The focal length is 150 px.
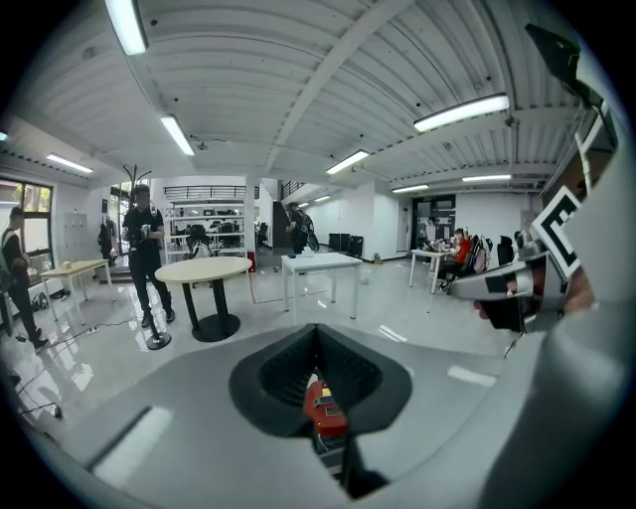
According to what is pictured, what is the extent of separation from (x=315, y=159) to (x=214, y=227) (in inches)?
113.51

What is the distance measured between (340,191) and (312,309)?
16.455 ft

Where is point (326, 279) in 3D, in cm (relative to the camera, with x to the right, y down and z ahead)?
(18.6, 49.1, 307.8)

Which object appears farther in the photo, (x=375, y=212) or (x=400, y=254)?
(x=400, y=254)

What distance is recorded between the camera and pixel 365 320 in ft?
5.390

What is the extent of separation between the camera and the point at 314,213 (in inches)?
280.79

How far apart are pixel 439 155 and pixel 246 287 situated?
15.383 feet

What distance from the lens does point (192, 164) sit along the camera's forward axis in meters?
2.511

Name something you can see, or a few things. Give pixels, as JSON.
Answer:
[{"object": "red vacuum", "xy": [325, 405]}]

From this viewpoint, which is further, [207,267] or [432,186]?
[432,186]

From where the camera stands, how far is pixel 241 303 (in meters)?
1.948

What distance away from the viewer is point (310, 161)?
3336mm

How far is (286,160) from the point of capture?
3.258 metres

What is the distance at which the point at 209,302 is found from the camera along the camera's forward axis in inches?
73.64

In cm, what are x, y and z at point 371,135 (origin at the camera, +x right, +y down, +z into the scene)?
(91.8, -206.4, 209.0)

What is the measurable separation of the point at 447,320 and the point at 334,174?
4.290m

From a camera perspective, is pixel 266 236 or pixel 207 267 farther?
pixel 266 236

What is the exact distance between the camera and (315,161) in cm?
333.3
